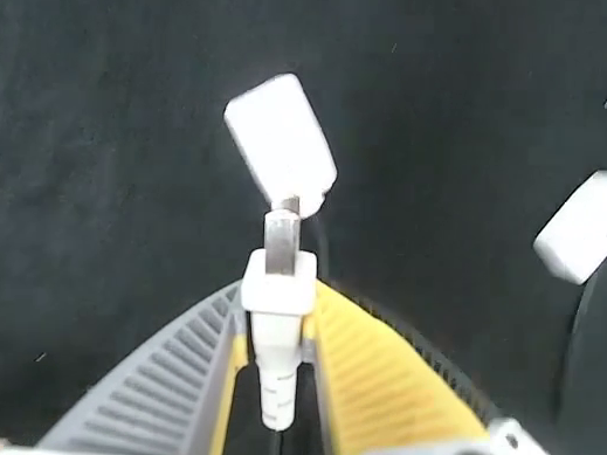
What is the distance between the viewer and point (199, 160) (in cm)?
23.2

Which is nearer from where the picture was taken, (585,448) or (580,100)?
(580,100)

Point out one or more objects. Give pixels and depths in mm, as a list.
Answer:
- white plug (277, 280): 120 mm
- white socket block (281, 151): 227 mm

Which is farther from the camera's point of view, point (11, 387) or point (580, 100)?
point (580, 100)

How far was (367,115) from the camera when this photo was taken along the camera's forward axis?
0.255m

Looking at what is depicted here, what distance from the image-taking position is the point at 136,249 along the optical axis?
0.230 meters

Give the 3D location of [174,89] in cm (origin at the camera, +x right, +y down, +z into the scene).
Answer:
(-5.5, -5.8, 22.3)

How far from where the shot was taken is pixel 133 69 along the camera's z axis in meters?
0.216

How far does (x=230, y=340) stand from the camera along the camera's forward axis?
0.109m

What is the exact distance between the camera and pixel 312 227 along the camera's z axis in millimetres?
256

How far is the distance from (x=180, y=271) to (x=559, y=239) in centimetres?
20.4

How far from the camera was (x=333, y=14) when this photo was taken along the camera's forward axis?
24.0 centimetres

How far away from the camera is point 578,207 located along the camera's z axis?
0.295m

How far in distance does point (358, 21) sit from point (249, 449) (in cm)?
21.2

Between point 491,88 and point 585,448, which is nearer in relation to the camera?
point 491,88

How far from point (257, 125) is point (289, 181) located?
0.090 ft

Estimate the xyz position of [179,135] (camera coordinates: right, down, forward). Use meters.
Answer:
(-0.053, -0.040, 0.227)

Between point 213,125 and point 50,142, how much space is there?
0.066m
